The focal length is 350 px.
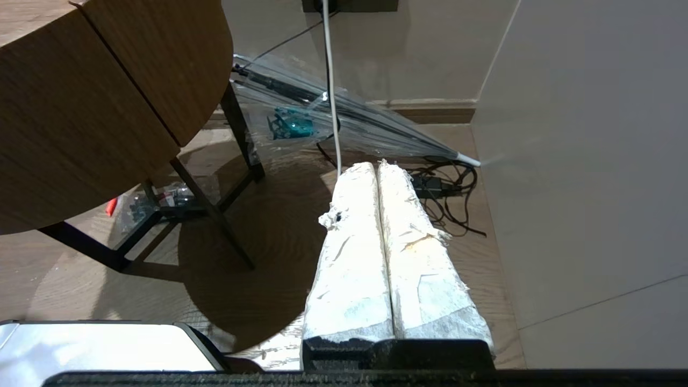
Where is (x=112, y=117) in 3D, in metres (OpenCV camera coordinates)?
(-0.185, -0.063, 0.273)

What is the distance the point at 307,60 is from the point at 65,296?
0.713 metres

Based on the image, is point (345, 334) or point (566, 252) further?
point (566, 252)

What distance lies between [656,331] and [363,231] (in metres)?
0.437

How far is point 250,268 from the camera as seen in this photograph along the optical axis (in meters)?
0.724

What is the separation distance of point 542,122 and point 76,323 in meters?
0.730

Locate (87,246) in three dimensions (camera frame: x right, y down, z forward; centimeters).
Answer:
(-47.6, 9.0, 63.7)

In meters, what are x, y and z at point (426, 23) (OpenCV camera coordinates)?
(0.153, -0.330, 0.653)

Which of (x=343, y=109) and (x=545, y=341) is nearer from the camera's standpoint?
(x=545, y=341)

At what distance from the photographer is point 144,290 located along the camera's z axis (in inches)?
28.57

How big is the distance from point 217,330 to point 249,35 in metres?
0.587

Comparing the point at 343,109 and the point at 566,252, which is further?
the point at 343,109

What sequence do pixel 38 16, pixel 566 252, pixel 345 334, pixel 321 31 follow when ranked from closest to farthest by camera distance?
pixel 345 334 < pixel 38 16 < pixel 566 252 < pixel 321 31

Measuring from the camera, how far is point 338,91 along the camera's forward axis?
2.542ft

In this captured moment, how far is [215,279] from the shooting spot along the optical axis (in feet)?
2.400

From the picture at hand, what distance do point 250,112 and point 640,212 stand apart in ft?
2.226

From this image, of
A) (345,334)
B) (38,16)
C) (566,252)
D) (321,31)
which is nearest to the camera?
(345,334)

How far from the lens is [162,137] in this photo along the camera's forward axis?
323mm

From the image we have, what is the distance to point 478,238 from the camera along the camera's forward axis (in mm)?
751

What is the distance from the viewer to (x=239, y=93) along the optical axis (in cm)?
75.1

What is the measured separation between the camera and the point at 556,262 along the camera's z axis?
1.720ft

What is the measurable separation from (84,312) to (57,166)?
1.972 ft

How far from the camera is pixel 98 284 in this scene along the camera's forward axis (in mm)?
734
